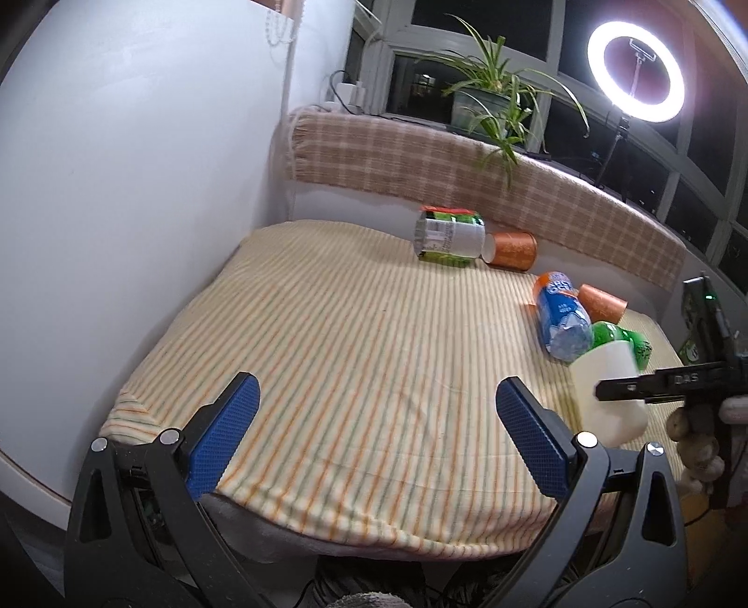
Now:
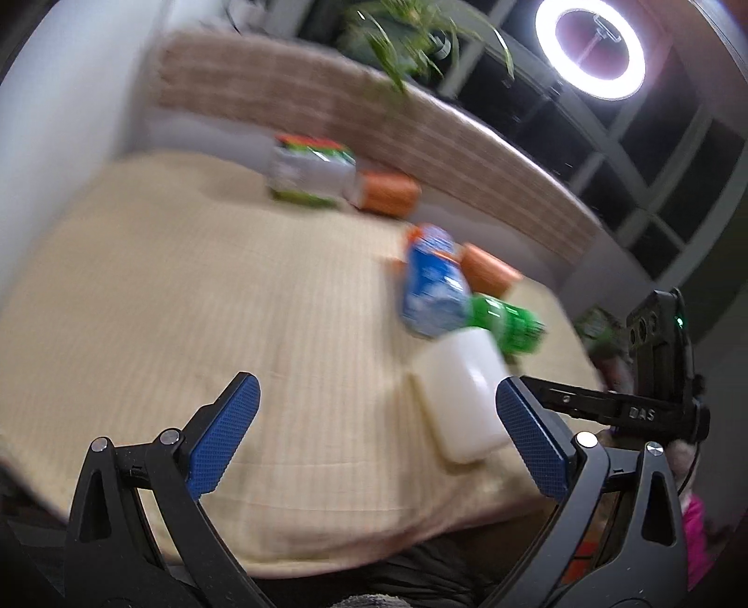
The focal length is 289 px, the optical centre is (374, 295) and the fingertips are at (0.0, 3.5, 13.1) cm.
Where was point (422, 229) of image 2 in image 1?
[548, 275]
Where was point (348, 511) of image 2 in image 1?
[514, 493]
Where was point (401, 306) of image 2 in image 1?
[540, 339]
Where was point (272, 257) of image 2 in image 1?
[435, 305]
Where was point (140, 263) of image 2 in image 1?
[326, 308]
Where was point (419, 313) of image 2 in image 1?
[556, 341]
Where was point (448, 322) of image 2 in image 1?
[577, 347]
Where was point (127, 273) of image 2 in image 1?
[317, 315]
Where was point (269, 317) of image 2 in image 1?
[446, 351]
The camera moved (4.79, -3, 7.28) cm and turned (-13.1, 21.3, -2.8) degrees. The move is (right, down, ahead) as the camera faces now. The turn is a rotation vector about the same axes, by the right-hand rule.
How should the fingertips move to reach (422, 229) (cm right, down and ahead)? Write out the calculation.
Match in image 1: (548, 275)
Lens distortion: too large to triangulate
Estimated depth ≈ 33.2 cm
Right of the camera ≈ 5.7 cm
Down from the camera ≈ -7.7 cm
From the fingertips = (right, down, depth) - fingertips = (5.7, -7.7, 33.2) - (0.0, 3.5, 13.1) = (5.7, -11.2, 20.1) cm
Between the fingers? no
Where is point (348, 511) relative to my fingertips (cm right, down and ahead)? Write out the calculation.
Match in image 1: (514, 493)
Lens distortion: large, but it has little effect on this depth
With the camera's turn undone = (514, 493) rotated by (13.1, -21.3, 2.8) degrees = (382, 398)
Parallax in y = 398 - 511 = -113 px
Pixels from centre = 398 - 295 = 103 px
Depth = (focal length × move down - pixels from centre × move ahead) / parallax = (289 × (-3) - 103 × 7.28) / (-113) = (-867 - 749.84) / (-113) = -1616.84 / (-113) = 14.3 cm
Right of the camera ≈ -1.7 cm
Down from the camera ≈ 13.6 cm
From the fingertips = (right, down, depth) - fingertips = (-1.7, 13.6, 14.3) - (0.0, 3.5, 13.1) = (-1.7, 10.1, 1.2) cm
Between the fingers? no
